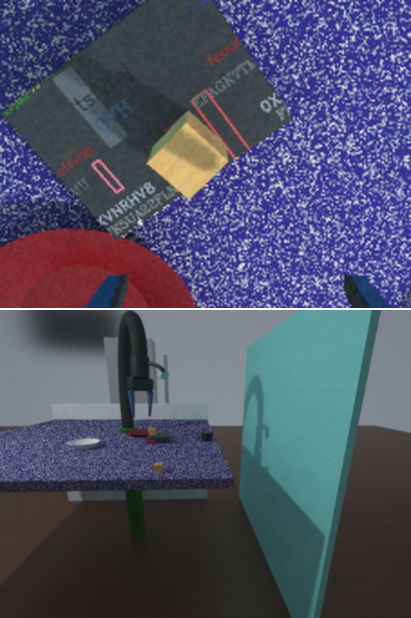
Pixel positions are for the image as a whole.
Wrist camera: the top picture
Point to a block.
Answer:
(189, 155)

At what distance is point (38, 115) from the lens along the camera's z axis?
221 millimetres

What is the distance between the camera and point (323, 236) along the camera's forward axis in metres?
0.274

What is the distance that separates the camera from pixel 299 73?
241 millimetres

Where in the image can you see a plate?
[47,299]

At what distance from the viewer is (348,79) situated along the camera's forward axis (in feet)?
0.795

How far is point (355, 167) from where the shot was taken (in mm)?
260

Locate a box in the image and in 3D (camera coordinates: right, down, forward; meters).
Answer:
(142,102), at (-0.031, -0.026, 0.219)
